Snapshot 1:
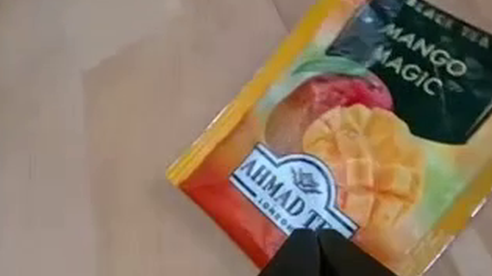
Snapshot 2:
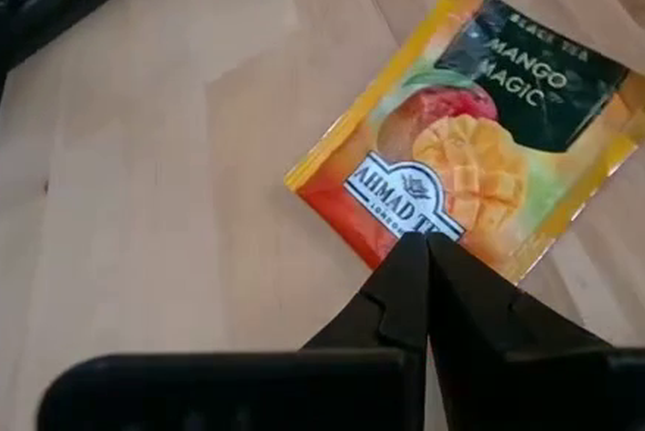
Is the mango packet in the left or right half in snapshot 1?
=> right
